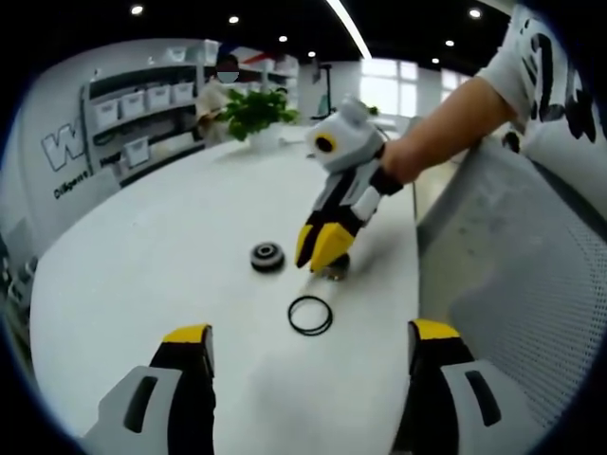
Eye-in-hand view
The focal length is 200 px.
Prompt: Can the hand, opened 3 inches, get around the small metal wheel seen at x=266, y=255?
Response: yep

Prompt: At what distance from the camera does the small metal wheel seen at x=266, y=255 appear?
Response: It's 24.3 centimeters away.

